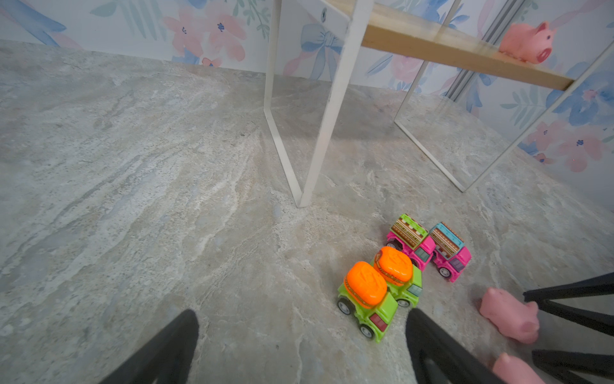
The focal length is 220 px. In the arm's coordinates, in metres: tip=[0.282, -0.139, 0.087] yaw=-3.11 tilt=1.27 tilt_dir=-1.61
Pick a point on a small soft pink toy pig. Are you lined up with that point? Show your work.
Small soft pink toy pig: pixel (527, 42)
Spot straight below the gripper: (276, 361)
Offset right in the picture ≈ 0.220 m
Offset up in the picture ≈ 0.229 m
Picture right, in the arm's axes = (cos(yaw), sin(yaw)) = (cos(-3.11), sin(-3.11)) = (-1.000, -0.032)
Picture up, in the arm's axes = (-sin(yaw), cos(yaw)) = (0.032, -1.000)
Move = offset right × picture right + offset up × picture up = 0.220 × (-1.000, -0.032) + 0.229 × (0.032, -1.000) = (-0.213, -0.236) m
Goal = tip + move = (0.282, -0.139) + (-0.213, -0.236) = (0.069, -0.375) m
Length of the move = √((-0.213)² + (-0.236)²) = 0.318 m
Lined up (within 0.02 m)? 0.318 ≥ 0.02, so no
